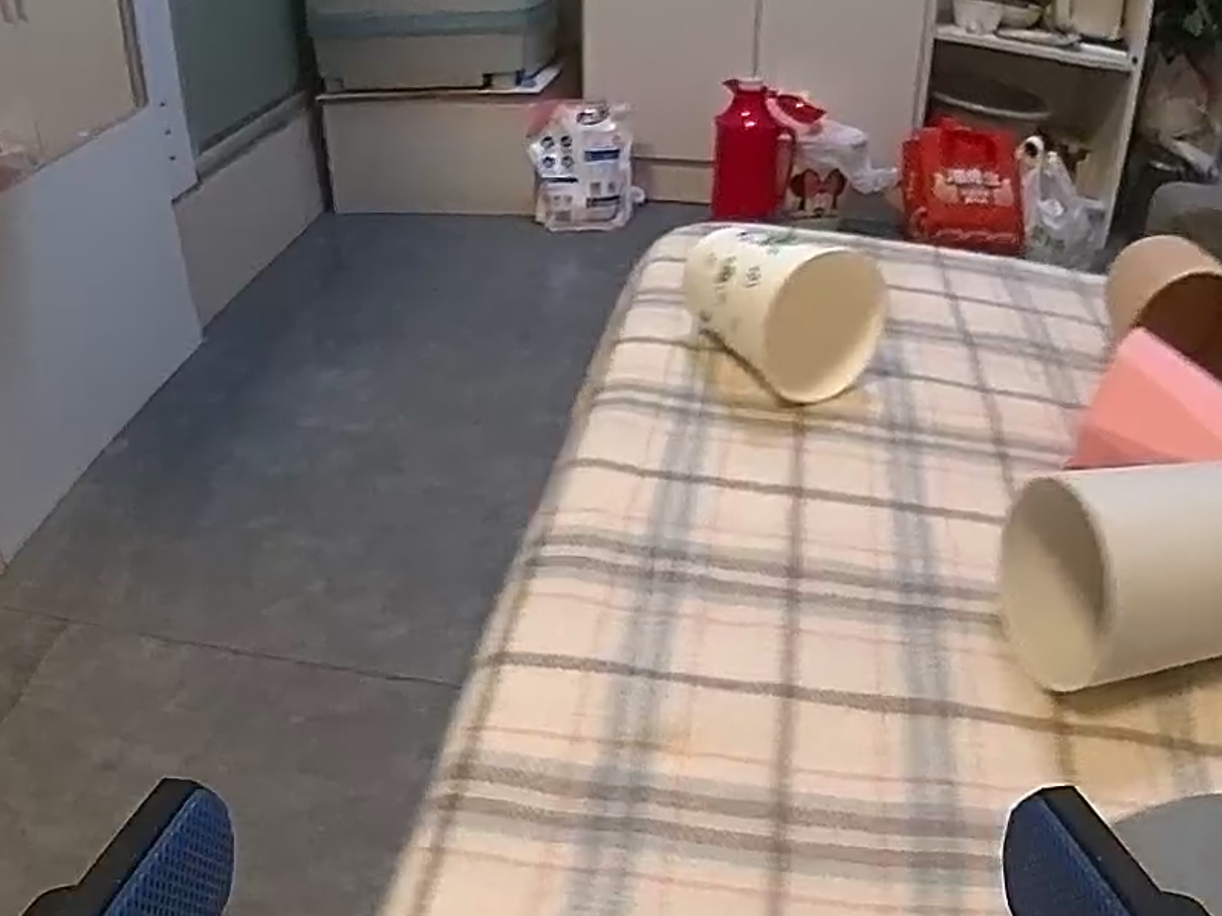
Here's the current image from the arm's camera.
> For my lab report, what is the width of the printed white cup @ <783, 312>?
Around 94 millimeters, I'd say.
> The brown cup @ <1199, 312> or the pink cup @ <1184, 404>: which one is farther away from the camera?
The brown cup is further away.
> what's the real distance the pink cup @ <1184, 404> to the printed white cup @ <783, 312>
Approximately 176 millimeters.
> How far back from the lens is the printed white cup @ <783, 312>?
About 391 millimeters.
